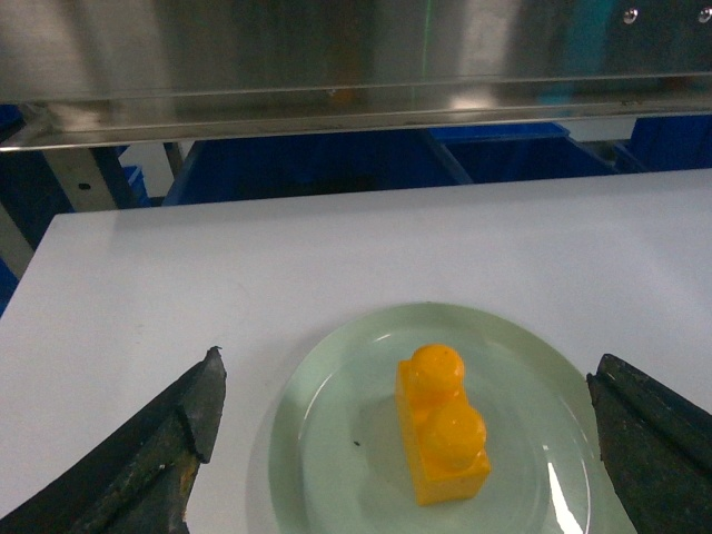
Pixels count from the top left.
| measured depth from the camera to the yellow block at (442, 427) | 19.4 centimetres |
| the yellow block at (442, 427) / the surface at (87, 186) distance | 46.8 centimetres |
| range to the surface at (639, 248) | 37.0 centimetres |
